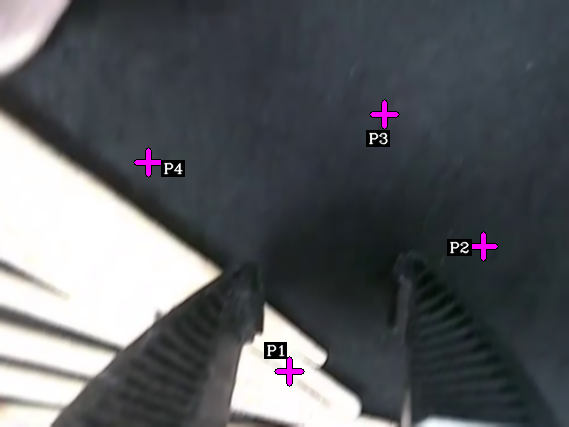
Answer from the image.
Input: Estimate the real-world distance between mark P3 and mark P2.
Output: 4.2 cm
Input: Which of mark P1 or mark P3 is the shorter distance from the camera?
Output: mark P3
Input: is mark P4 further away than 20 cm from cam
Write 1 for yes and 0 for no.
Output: 0
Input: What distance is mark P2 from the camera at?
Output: 12.9 cm
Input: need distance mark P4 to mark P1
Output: 6.8 cm
